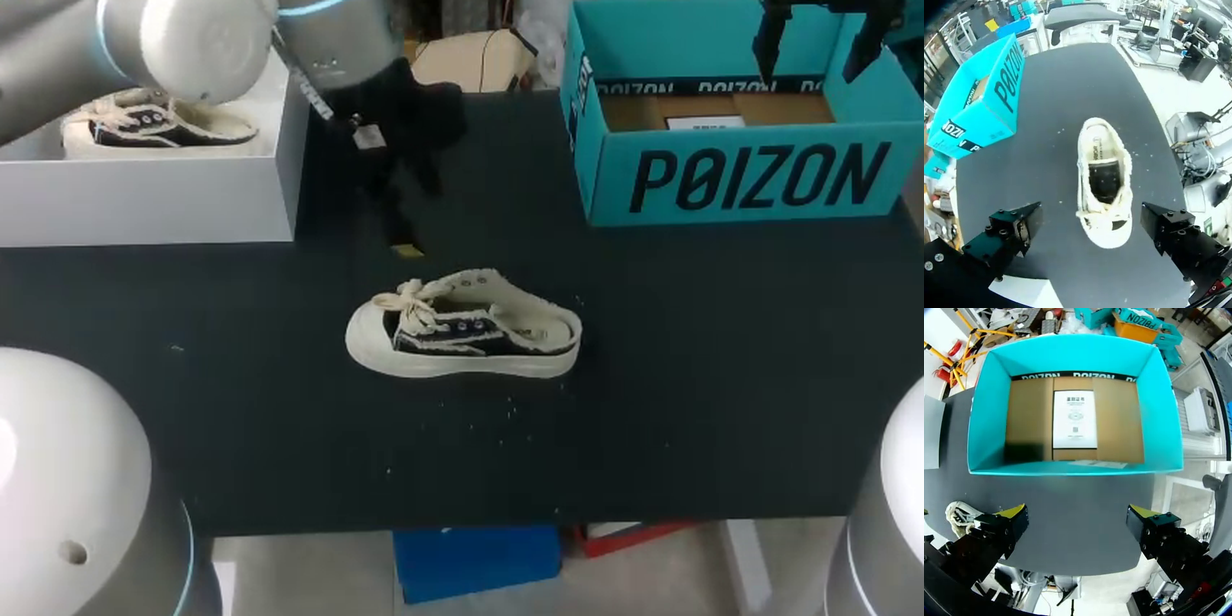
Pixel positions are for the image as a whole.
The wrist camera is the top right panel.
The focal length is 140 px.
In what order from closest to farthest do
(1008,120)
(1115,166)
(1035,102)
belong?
(1115,166) < (1008,120) < (1035,102)

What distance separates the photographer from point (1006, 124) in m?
0.30

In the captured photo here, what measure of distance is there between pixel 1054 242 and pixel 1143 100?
1.474 feet

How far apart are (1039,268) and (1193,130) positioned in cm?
121.0

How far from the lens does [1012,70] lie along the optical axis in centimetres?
34.7

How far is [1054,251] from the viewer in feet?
0.80

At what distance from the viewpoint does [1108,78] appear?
0.39 m

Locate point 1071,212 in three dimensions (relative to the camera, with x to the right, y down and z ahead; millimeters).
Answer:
(-16, 125, 272)

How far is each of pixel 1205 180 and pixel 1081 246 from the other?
1.01m

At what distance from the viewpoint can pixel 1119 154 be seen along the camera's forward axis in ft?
0.74

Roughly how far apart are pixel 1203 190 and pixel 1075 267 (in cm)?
97.0

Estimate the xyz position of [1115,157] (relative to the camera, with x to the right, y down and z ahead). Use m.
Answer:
(0.066, 0.007, 0.233)

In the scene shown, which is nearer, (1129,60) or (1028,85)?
(1028,85)

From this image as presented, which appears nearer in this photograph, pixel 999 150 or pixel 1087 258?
pixel 1087 258

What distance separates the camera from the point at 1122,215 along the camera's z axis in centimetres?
19.7

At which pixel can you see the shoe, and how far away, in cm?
(1103,180), 22.2 cm

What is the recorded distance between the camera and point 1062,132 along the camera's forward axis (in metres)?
0.33

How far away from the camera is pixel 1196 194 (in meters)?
0.65
